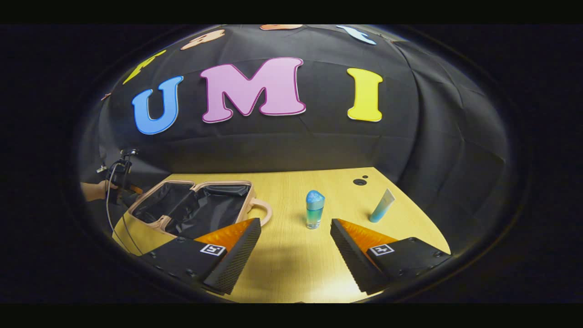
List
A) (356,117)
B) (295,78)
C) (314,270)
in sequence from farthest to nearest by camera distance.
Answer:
(356,117), (295,78), (314,270)

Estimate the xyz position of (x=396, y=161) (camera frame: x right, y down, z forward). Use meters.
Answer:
(0.589, -0.089, 0.595)

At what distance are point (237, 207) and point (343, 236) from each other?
358 millimetres

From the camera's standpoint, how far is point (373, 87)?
34.7 centimetres

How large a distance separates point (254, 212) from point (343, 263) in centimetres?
28.9

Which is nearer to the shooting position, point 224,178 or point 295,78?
point 295,78

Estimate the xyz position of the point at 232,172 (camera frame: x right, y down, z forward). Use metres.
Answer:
(-0.275, -0.011, 0.599)

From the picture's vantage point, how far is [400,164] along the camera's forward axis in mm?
611

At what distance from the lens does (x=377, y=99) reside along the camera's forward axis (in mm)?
381

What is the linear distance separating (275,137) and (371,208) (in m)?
0.432

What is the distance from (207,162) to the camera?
545 millimetres

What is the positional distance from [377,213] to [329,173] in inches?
12.84

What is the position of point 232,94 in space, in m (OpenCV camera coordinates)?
(-0.201, -0.310, 0.355)

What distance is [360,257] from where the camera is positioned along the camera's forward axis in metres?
0.065

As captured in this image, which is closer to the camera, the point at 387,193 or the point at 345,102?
the point at 387,193

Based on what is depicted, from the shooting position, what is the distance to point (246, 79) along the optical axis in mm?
321

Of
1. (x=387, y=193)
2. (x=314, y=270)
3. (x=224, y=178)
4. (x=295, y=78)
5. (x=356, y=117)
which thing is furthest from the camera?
(x=224, y=178)

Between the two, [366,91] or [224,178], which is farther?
[224,178]

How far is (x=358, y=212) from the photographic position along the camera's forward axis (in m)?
0.354

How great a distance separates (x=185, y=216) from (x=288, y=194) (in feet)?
1.209

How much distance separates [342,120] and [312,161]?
0.765 feet

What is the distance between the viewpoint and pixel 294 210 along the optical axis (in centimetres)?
39.0

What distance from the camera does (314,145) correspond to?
52.7 centimetres
